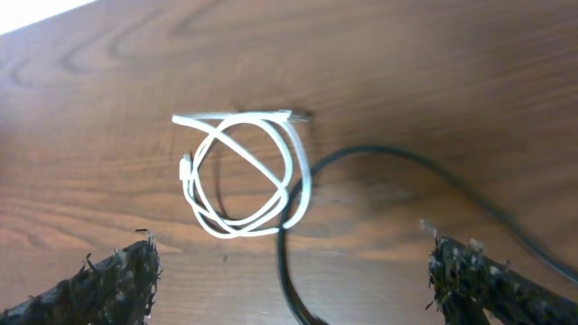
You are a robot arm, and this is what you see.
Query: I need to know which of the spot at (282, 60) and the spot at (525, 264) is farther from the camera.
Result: spot at (282, 60)
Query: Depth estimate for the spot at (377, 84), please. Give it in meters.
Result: 0.233
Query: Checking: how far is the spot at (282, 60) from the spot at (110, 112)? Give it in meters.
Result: 0.212
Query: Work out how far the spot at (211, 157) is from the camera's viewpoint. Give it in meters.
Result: 0.267
